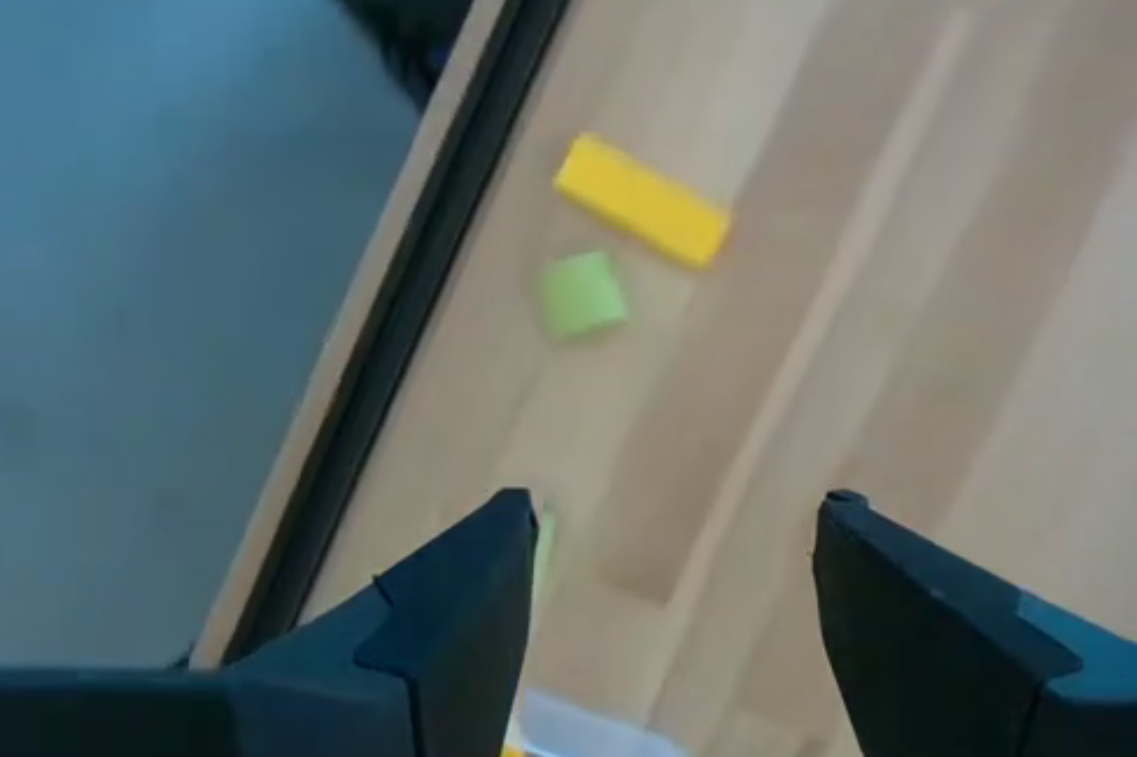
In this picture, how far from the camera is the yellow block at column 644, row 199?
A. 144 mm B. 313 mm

B

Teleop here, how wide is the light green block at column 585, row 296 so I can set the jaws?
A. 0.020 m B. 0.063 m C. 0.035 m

C

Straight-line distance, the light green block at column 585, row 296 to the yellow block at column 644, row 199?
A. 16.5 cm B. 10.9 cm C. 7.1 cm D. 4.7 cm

D

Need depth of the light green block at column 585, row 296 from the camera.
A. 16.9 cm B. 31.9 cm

B

